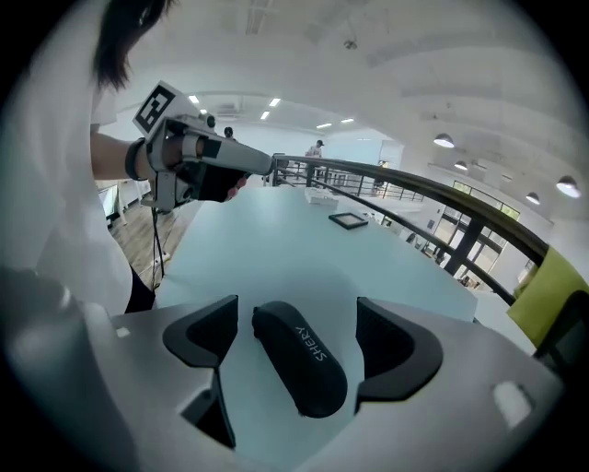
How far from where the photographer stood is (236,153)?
13.2 cm

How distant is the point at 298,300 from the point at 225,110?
261.73 inches

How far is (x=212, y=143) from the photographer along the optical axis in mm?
118

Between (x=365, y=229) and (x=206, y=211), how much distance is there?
687 mm

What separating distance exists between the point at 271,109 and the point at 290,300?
20.561 ft

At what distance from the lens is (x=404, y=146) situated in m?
3.101

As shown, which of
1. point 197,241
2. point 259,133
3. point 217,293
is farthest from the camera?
point 259,133

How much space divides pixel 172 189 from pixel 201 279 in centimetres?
20.8

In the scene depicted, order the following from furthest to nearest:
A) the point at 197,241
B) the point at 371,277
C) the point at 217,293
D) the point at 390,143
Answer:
the point at 390,143
the point at 197,241
the point at 371,277
the point at 217,293

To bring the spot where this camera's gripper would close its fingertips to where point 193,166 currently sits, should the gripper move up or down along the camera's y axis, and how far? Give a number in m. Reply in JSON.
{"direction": "up", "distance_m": 0.137}

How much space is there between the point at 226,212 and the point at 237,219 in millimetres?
93

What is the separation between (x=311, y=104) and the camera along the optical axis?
2.115 m

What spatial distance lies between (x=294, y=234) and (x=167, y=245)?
2246mm

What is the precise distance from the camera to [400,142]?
2983 millimetres

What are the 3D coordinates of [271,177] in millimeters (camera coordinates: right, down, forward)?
(-389, -888, 2193)

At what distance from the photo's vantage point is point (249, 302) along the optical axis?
23.0 centimetres

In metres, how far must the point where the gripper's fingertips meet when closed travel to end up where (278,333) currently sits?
0.077

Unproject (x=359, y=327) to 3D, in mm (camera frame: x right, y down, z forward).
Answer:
(38, 57, 69)

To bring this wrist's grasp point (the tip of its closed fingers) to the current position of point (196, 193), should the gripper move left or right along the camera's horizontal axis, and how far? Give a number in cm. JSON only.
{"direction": "left", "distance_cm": 13.6}

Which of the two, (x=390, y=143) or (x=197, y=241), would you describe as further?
(x=390, y=143)

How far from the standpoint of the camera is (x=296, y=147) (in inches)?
208.66

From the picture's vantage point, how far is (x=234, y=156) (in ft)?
0.435

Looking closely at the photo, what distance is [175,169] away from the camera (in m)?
0.127

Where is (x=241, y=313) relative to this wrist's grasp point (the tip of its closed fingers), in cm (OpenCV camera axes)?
(-8.5, 8.9, 10.2)

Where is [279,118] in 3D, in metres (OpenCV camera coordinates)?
(-0.628, -4.382, 4.518)

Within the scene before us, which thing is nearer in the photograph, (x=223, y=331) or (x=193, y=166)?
(x=223, y=331)

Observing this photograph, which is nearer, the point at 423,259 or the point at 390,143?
the point at 423,259
